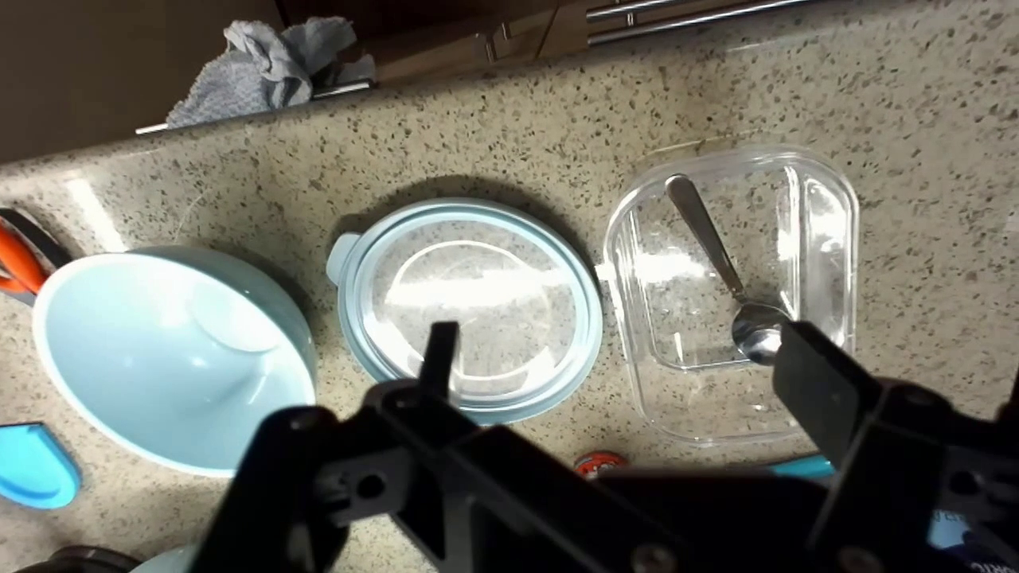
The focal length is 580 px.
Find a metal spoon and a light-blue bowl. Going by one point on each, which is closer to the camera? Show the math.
Metal spoon: pixel (759, 321), depth ≈ 38.5 cm
Light-blue bowl: pixel (175, 344), depth ≈ 43.2 cm
Compare the depths: 38.5 < 43.2
Closer: metal spoon
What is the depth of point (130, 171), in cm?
39.4
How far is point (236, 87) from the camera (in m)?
0.441
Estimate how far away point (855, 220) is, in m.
0.348
